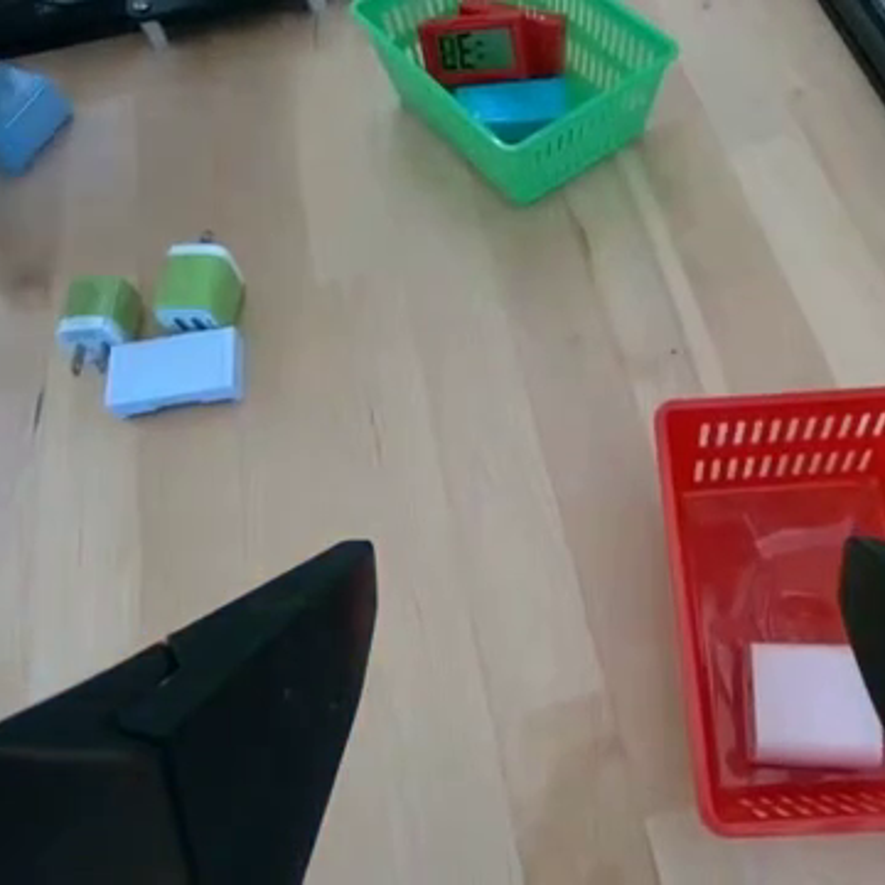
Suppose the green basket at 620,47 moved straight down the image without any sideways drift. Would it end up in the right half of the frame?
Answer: yes
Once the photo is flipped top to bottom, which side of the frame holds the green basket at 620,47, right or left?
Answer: right
